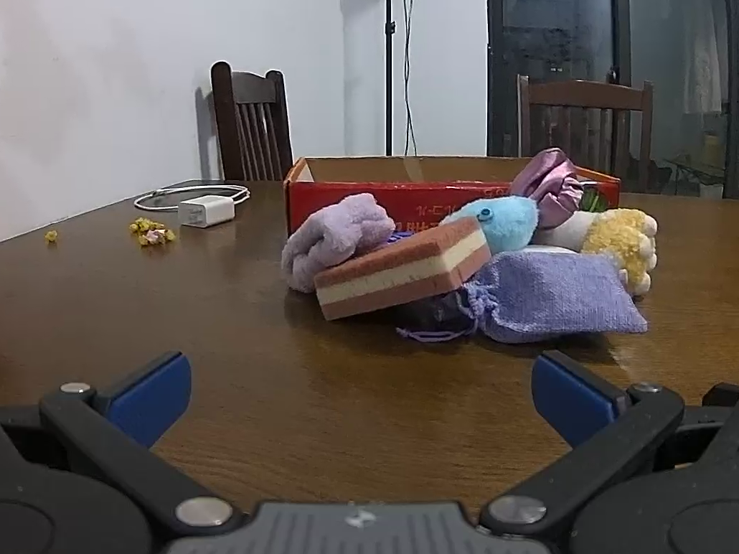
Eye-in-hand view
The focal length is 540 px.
Starting your eye at the layered sponge block at (402, 270) in the image and moving it to the charger, does your gaze move left or right?
Left
Counting sideways only, which of the layered sponge block at (402, 270) or the charger sits farther from the right side of the frame?
The charger
With view-space z negative in front of the camera, would the charger or the layered sponge block at (402, 270) have a z of greater magnitude? Answer the charger or the layered sponge block at (402, 270).
The charger
With two side-by-side cameras at this spot, which would have the smaller pixel offset between views: the charger or the layered sponge block at (402, 270)?
The charger
